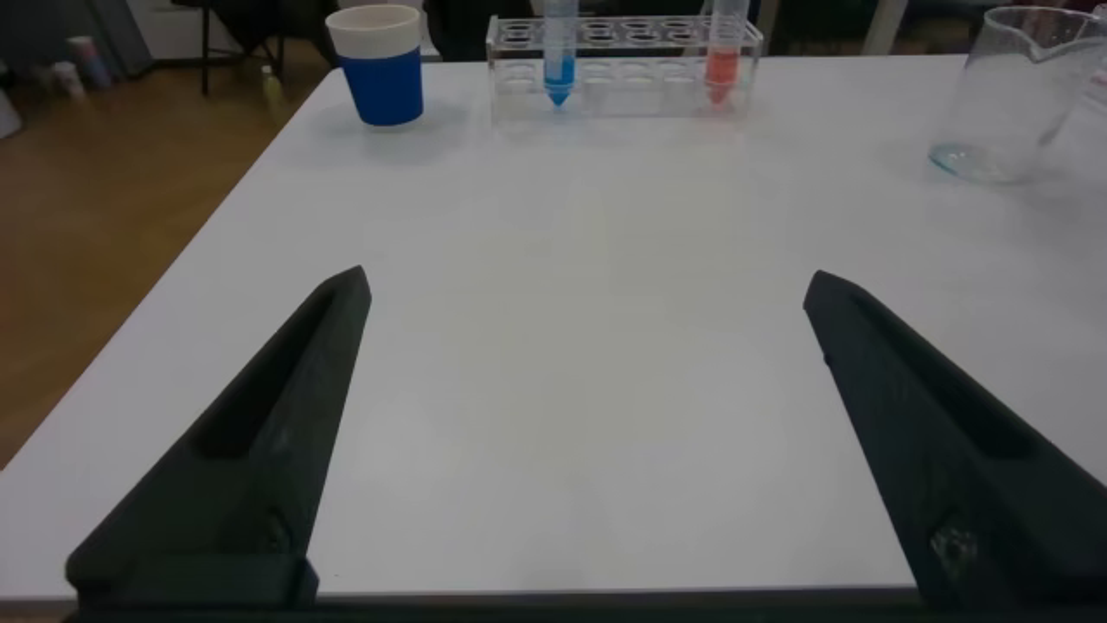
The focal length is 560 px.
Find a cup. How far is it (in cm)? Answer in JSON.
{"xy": [374, 32], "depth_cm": 43.8}
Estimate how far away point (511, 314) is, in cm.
32.5
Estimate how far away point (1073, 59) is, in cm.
35.6
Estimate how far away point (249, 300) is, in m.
0.34
